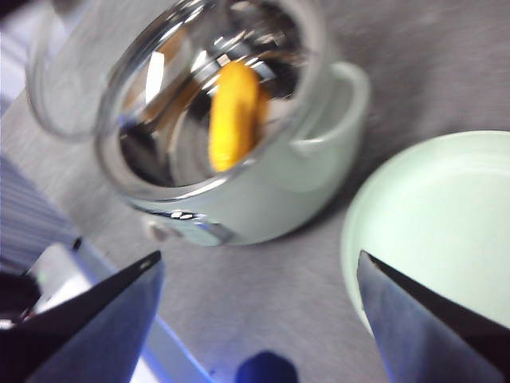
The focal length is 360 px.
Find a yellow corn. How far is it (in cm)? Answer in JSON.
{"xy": [231, 115], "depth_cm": 35.1}
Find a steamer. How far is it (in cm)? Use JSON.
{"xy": [263, 192], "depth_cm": 27.4}
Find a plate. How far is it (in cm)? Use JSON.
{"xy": [445, 223], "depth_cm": 30.0}
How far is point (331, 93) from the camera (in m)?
0.268
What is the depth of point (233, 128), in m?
0.347
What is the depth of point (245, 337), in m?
0.350
